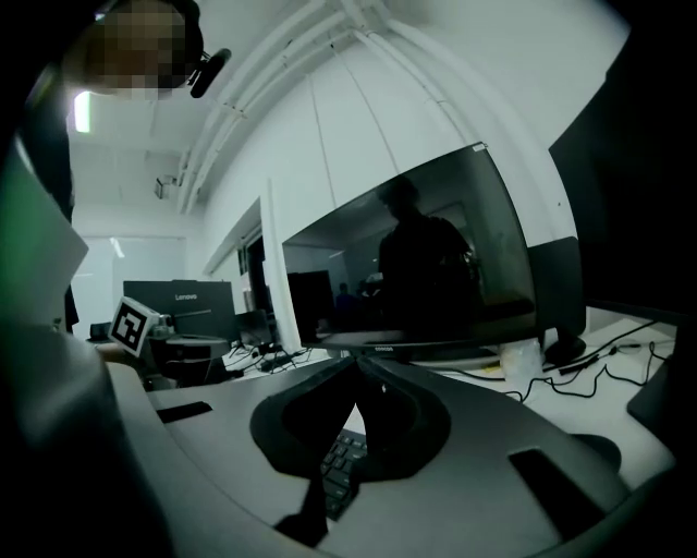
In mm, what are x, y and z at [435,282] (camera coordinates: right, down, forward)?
(148, 11, 289)

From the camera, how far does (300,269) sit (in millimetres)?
495

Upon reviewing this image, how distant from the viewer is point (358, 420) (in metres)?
0.268

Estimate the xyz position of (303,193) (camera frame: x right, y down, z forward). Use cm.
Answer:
(-27.3, -44.2, 80.1)

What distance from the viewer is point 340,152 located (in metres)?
0.676

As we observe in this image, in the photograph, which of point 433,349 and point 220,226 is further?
point 220,226

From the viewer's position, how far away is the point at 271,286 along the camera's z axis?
91.8 cm

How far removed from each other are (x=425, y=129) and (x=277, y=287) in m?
1.040

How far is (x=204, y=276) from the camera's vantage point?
207.9 centimetres

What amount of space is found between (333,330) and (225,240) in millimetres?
1687

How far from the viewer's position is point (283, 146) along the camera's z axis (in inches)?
35.30

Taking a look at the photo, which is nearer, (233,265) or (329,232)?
(329,232)

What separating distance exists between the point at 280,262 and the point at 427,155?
89.0cm

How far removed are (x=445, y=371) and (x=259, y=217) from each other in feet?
5.013

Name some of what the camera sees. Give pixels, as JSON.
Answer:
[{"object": "keyboard", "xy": [340, 459]}]

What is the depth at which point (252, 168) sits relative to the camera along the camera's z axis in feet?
3.660

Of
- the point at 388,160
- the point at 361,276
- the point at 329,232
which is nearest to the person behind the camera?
the point at 361,276

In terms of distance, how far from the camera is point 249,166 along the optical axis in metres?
1.141
